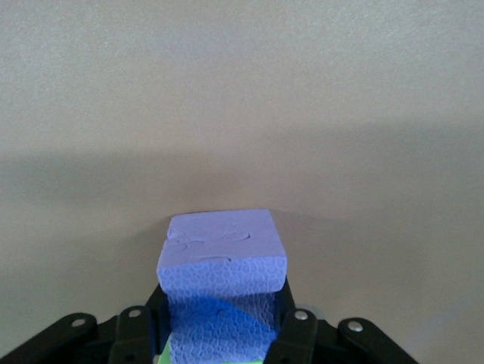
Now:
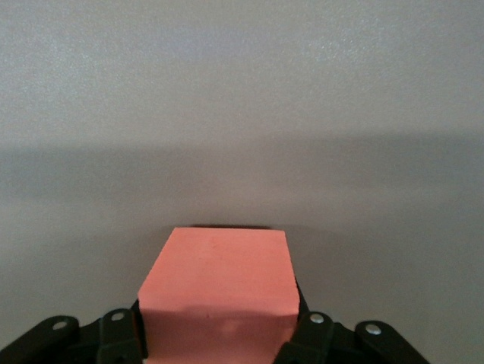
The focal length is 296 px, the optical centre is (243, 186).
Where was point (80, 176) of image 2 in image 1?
[39, 25]
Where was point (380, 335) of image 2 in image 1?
on the gripper
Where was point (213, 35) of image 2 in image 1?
out of view
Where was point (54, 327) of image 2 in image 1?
on the gripper
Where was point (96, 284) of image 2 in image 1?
[70, 159]
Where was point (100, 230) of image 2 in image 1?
[69, 92]
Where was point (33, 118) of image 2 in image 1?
out of view
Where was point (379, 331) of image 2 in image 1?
on the gripper
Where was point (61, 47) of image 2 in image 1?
out of view
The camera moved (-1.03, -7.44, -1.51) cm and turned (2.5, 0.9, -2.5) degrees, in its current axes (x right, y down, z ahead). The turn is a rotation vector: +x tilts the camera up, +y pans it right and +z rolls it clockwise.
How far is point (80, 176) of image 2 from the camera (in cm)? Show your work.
Match in image 1: (39, 25)
Lens distortion: small
Corrected for the turn = (39, 25) rotated by (-2.5, -0.9, 2.5) degrees = (44, 31)
Disparity in y = 31 - 176 = -145 px
Pixels from centre = 31 - 186 = -155 px
Depth = (focal length * move down - pixels from centre * move ahead) / disparity = (296 * (-7.44) - (-155) * (-1.51)) / (-145) = (-2202.24 - 234.05) / (-145) = -2436.29 / (-145) = 16.8 cm
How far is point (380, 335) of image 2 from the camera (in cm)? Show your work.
Match in image 1: it moves with the camera, so can't triangulate
Depth by eye: about 10.1 cm
